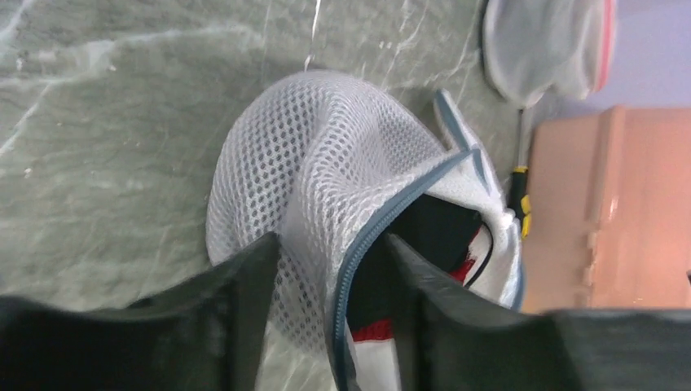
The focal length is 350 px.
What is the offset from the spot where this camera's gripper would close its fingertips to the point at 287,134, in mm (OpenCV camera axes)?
(-20, -46, 13)

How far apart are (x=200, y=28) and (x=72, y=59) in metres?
0.063

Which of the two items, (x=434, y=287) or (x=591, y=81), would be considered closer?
(x=434, y=287)

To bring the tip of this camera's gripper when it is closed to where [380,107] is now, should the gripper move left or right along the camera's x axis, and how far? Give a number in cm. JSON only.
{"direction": "right", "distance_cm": 2.7}

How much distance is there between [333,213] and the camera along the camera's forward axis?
0.439 feet

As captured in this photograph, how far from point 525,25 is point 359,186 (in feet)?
1.093

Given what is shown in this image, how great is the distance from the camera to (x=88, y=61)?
156 mm

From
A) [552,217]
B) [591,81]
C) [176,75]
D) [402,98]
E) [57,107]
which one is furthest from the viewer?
[552,217]

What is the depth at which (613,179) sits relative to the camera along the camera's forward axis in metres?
0.453

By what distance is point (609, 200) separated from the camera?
0.451 metres

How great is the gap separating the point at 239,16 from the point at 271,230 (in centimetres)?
13.3

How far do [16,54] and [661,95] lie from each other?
855 millimetres

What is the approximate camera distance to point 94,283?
0.534 ft

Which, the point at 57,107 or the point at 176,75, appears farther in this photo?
the point at 176,75

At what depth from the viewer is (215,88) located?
0.197 metres

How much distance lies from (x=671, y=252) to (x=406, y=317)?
489 millimetres

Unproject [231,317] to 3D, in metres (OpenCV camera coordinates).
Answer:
(-0.028, 0.029, 0.086)

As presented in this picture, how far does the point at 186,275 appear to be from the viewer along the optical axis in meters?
0.192

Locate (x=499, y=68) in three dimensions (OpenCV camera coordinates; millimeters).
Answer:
(176, -147, 398)

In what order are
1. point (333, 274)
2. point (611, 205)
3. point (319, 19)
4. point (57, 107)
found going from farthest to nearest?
point (611, 205) → point (319, 19) → point (57, 107) → point (333, 274)

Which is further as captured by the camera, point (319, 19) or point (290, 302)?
point (319, 19)

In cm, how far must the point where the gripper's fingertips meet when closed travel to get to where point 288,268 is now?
2.2

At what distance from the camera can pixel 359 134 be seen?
0.562 feet

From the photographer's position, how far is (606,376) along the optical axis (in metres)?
0.030

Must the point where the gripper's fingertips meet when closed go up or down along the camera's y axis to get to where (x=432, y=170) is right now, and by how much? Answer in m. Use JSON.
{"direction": "up", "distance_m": 0.030}

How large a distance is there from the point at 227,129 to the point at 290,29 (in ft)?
0.267

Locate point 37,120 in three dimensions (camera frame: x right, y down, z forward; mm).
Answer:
(-128, -32, 145)
